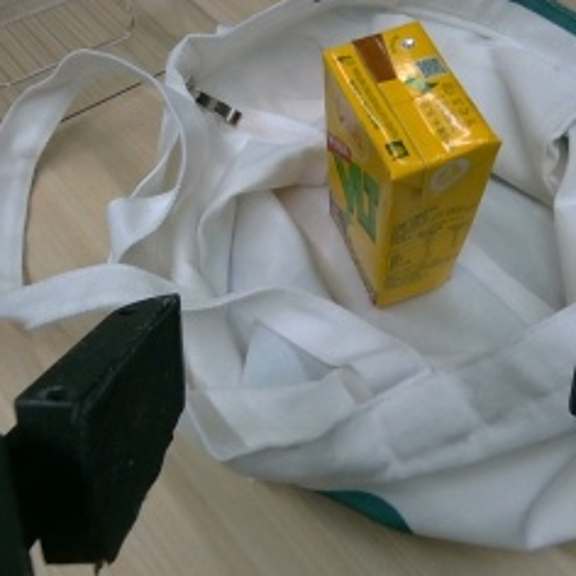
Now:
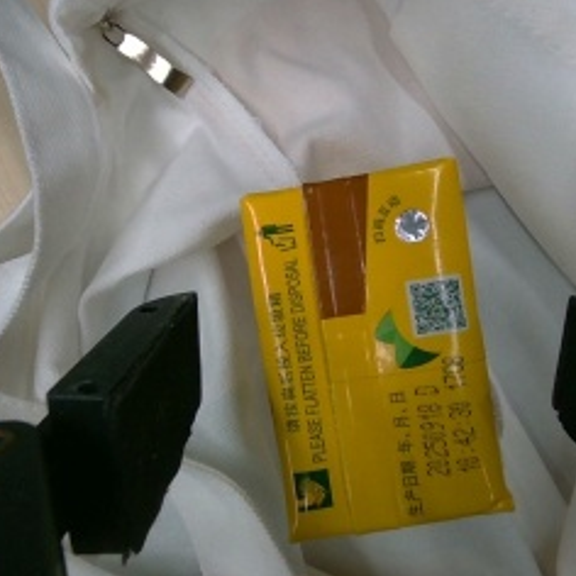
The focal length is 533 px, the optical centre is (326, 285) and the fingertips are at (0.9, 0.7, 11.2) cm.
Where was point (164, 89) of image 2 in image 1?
[225, 123]
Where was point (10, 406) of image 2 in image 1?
[164, 284]
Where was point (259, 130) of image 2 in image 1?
[295, 121]
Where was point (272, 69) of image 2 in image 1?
[290, 103]
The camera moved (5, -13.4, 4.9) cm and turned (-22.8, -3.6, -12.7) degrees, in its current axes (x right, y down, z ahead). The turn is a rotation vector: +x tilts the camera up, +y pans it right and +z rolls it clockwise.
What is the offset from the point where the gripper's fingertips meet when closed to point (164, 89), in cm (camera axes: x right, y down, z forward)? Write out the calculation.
Same point in image 1: (225, 123)
Lens distortion: small
Corrected for the turn = (225, 123) rotated by (22.8, 3.6, 12.7) degrees = (313, -174)
Disparity in y = -174 − 89 = -263 px
Pixels from centre = -174 − 285 = -459 px
Depth = (focal length × move down − pixels from centre × move ahead) ÷ disparity = (533 × (-13.4) − (-459) × 4.9) ÷ (-263) = (-7142.2 − (-2249.1)) ÷ (-263) = -4893.1 ÷ (-263) = 18.6 cm
Right of the camera = (x − centre x) × depth ÷ focal length = (164 − 326) × 18.6 ÷ 533 = -5.7 cm
Down from the camera = (y − centre y) × depth ÷ focal length = (89 − 285) × 18.6 ÷ 533 = -6.8 cm
Offset = (right, down, depth) − fingertips = (-5.7, -6.8, 18.6) − (0.9, 0.7, 11.2) = (-6.6, -7.5, 7.4) cm
If I closed now, would that point be between the fingertips? no
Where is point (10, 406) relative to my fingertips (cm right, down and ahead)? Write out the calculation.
Same point in image 1: (164, 284)
Lens distortion: small
Corrected for the turn = (164, 284) rotated by (22.8, 3.6, 12.7) degrees = (216, 27)
Disparity in y = 27 − 406 = -379 px
Pixels from centre = 27 − 285 = -258 px
Depth = (focal length × move down − pixels from centre × move ahead) ÷ disparity = (533 × (-13.4) − (-258) × 4.9) ÷ (-379) = (-7142.2 − (-1264.2)) ÷ (-379) = -5878 ÷ (-379) = 15.5 cm
Right of the camera = (x − centre x) × depth ÷ focal length = (10 − 326) × 15.5 ÷ 533 = -9.2 cm
Down from the camera = (y − centre y) × depth ÷ focal length = (406 − 285) × 15.5 ÷ 533 = 3.5 cm
Offset = (right, down, depth) − fingertips = (-9.2, 3.5, 15.5) − (0.9, 0.7, 11.2) = (-10.1, 2.8, 4.3) cm
If I closed now, would that point be between the fingertips? no
